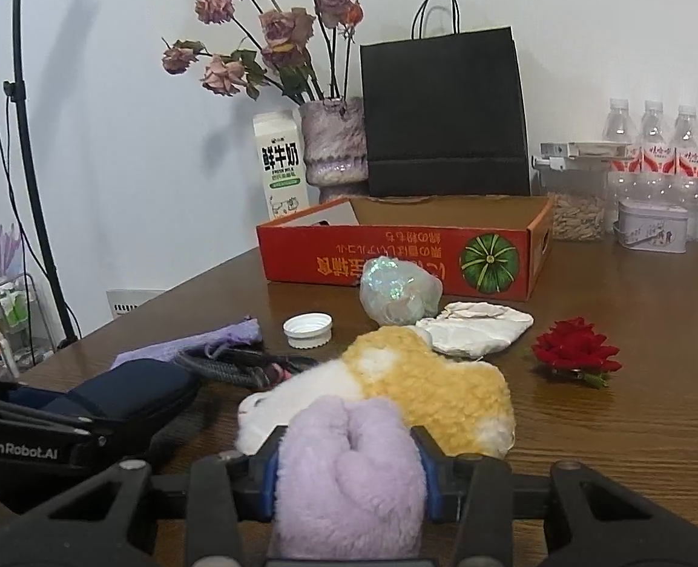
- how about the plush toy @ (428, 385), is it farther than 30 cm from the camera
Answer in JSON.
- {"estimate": false}
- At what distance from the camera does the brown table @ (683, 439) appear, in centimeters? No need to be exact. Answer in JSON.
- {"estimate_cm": 19}
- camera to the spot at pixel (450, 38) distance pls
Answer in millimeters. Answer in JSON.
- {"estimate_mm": 591}
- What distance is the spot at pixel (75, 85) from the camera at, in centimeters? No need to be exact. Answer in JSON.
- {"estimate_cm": 109}
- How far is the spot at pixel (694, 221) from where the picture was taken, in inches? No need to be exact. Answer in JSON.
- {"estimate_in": 22}
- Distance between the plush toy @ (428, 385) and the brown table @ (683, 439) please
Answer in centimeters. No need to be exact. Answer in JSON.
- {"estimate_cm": 16}
